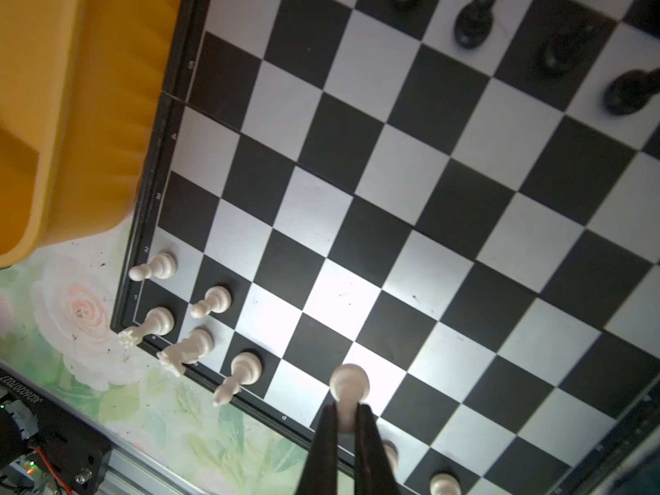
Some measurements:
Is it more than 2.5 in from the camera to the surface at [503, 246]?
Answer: Yes.
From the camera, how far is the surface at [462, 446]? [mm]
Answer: 159 mm.
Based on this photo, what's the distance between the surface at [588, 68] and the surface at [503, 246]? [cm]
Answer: 7.8 cm.
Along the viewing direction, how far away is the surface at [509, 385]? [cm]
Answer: 14.7 cm.
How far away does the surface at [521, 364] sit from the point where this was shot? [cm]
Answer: 14.3 cm.
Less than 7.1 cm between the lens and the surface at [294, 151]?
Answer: No.
